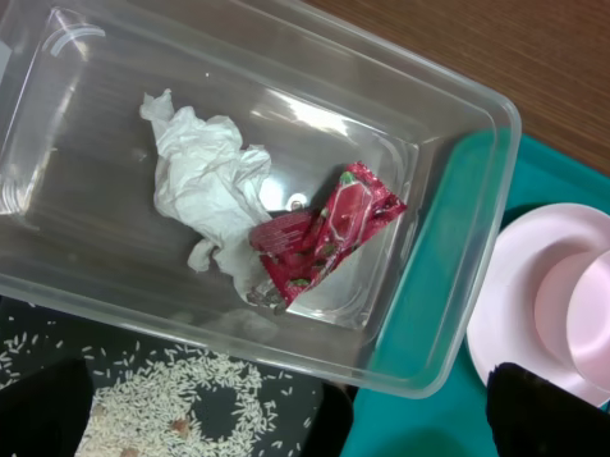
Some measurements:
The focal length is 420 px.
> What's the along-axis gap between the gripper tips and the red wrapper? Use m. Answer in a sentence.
The fingertips would draw even with the red wrapper after a forward move of 0.190 m.
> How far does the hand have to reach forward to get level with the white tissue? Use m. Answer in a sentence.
The remaining forward travel before the fingers are even with the white tissue is 0.180 m.
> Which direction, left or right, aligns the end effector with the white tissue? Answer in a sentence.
Compared with the jaws, the white tissue is off to the left.
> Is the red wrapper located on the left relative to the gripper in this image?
nope
